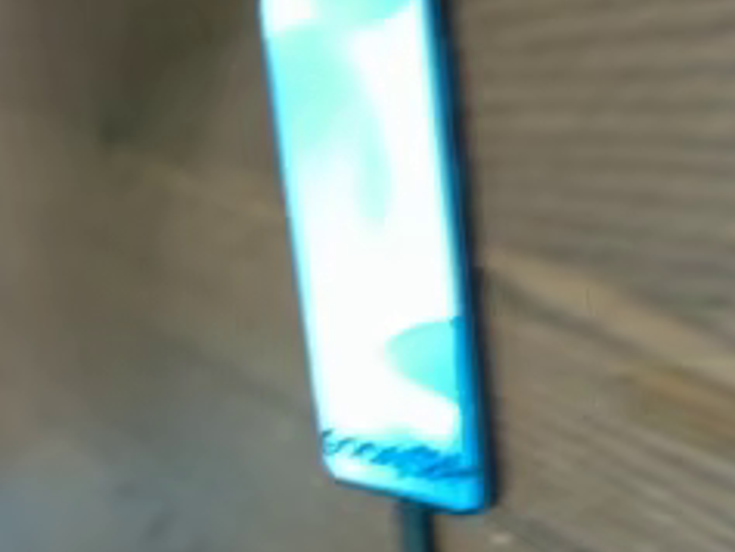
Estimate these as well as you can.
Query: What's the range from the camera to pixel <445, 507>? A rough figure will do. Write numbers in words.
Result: thirty centimetres
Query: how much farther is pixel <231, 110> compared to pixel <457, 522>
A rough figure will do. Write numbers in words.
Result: six centimetres
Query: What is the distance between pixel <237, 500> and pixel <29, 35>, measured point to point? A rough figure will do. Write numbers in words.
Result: twenty-three centimetres
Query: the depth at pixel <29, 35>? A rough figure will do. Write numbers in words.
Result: forty-seven centimetres
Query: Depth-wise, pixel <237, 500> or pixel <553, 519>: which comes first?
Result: pixel <553, 519>
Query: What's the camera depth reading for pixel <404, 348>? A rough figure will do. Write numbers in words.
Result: twenty-nine centimetres
